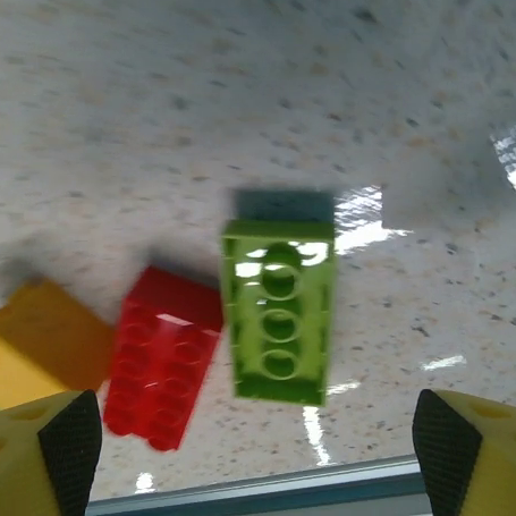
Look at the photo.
Of left or right, which half of the picture lacks the orange-yellow brick located at 39,346?
right
Which arrow key, right or left, moves a cursor on this image from the green brick located at 278,312 toward the orange-yellow brick located at 39,346?
left
